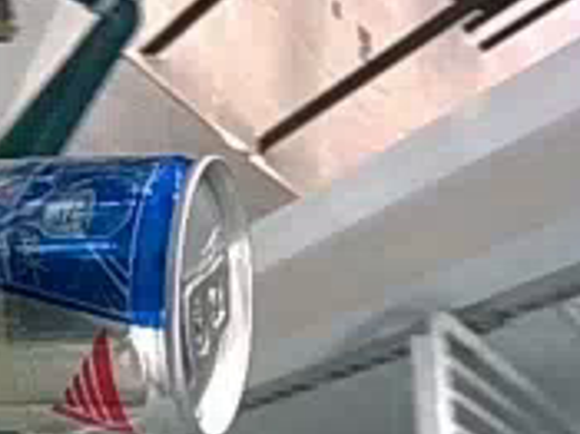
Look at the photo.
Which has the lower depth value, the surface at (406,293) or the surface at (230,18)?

The surface at (406,293)

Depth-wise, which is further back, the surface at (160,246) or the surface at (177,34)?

The surface at (177,34)

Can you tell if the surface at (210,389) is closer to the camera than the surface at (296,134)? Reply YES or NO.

YES

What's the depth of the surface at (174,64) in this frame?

1.28 m

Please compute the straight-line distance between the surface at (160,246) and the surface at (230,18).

1.47 m

